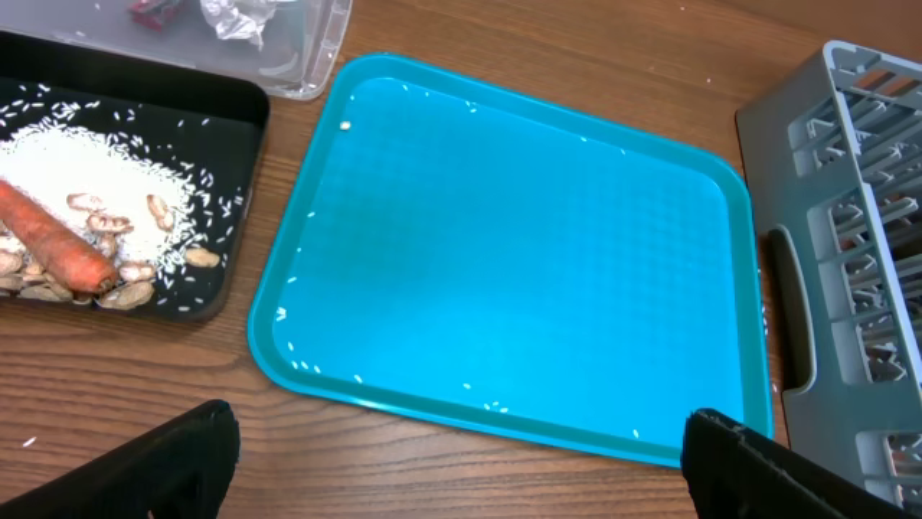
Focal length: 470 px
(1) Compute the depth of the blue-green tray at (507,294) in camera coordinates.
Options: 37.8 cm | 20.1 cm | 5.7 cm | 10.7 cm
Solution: 37.8 cm
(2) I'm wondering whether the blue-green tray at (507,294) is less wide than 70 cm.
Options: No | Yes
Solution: Yes
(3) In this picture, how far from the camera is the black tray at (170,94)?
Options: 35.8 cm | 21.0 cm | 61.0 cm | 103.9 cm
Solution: 35.8 cm
